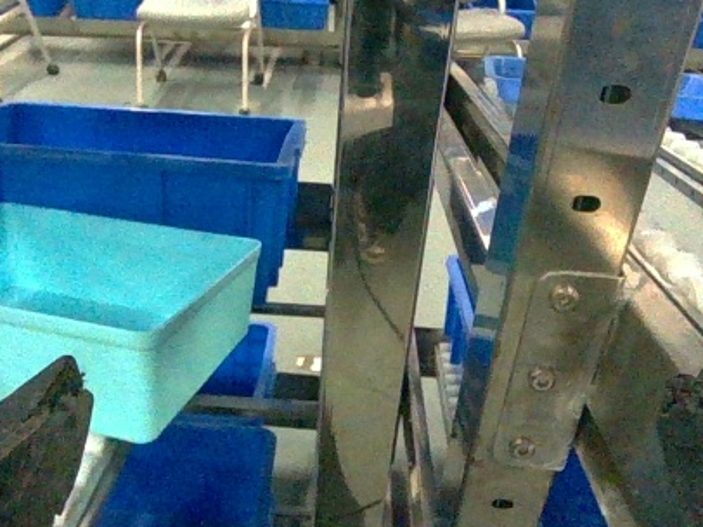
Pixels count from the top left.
estimated depth of the perforated post near 591,141 ... 28.7 cm
L/R of the perforated post near 591,141 w.r.t. gripper ... right
